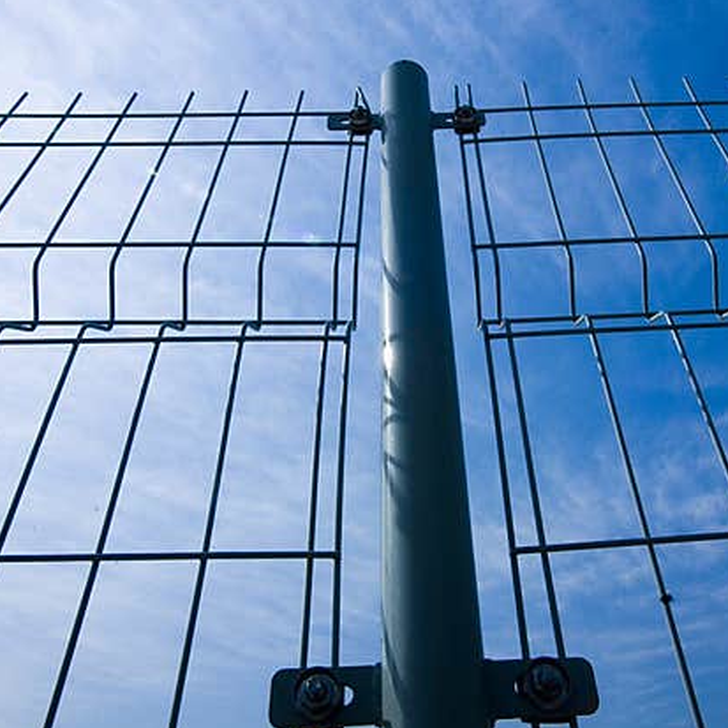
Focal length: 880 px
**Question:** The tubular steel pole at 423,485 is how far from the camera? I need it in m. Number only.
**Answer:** 0.464

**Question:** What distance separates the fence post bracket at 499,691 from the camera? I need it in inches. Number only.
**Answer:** 16.5

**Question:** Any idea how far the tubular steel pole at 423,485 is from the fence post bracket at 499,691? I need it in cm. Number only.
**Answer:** 10.8

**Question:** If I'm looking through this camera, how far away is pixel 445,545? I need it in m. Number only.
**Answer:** 0.445

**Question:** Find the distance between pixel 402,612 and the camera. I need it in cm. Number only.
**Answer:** 42.9

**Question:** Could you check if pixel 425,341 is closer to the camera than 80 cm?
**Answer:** Yes.

